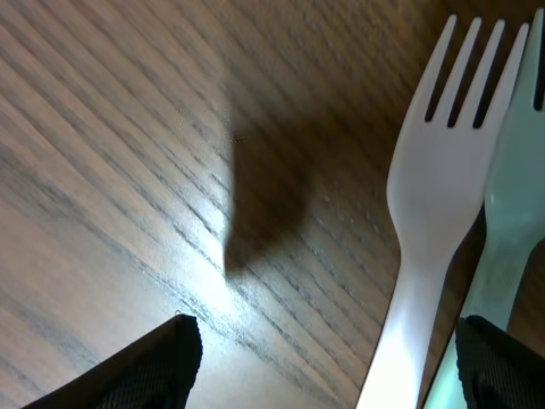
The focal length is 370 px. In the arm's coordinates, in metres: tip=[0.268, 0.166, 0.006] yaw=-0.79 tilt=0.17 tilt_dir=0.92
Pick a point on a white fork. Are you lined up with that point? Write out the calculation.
White fork: pixel (444, 155)
Where the gripper would land: (320, 298)
Error right in the picture ≈ 0.031 m
Error up in the picture ≈ 0.045 m
Picture right, in the arm's axes = (cos(yaw), sin(yaw)) = (cos(-0.79), sin(-0.79)) = (0.704, -0.710)
Picture up, in the arm's axes = (-sin(yaw), cos(yaw)) = (0.710, 0.704)
Move = error right × picture right + error up × picture up = 0.031 × (0.704, -0.710) + 0.045 × (0.710, 0.704) = (0.054, 0.010) m
Target = tip + move = (0.268, 0.166) + (0.054, 0.010) = (0.322, 0.176) m
Distance to move = √(0.054² + 0.010²) = 0.055 m
Lined up (within 0.02 m)? 0.055 ≥ 0.02, so no
